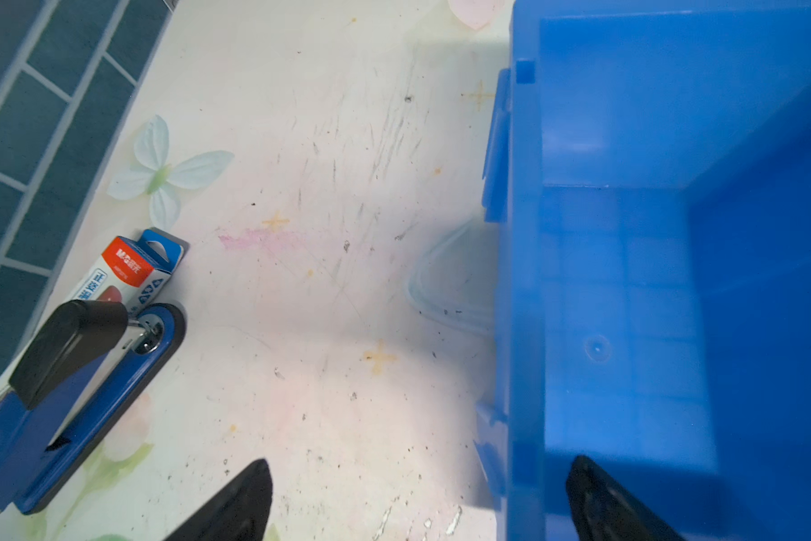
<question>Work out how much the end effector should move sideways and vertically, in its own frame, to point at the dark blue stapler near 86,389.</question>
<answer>Move the gripper 0.219 metres to the left and 0.055 metres down.</answer>
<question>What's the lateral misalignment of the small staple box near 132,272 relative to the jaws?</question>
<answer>It's 0.219 metres to the left.</answer>
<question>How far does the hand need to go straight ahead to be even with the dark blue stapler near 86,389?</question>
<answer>0.087 metres in the pointing direction.</answer>
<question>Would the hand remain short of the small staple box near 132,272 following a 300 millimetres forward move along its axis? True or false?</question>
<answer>false</answer>
